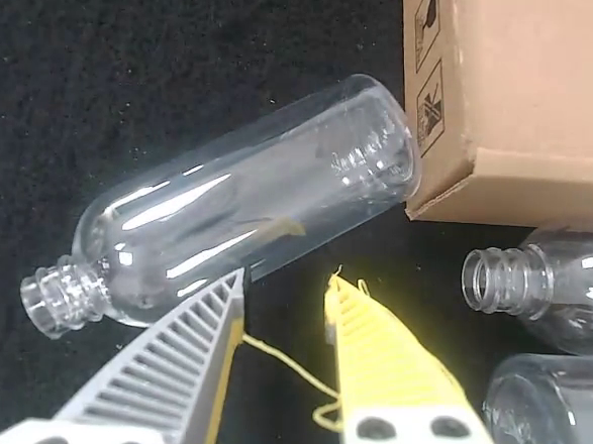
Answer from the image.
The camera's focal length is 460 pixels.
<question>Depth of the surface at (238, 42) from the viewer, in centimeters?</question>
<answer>17.6</answer>
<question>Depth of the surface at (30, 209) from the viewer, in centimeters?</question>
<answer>15.5</answer>
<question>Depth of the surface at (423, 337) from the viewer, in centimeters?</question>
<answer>15.1</answer>
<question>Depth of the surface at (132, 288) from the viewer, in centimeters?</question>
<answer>12.2</answer>
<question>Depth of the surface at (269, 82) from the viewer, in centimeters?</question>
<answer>17.3</answer>
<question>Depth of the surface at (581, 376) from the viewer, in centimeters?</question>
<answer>12.0</answer>
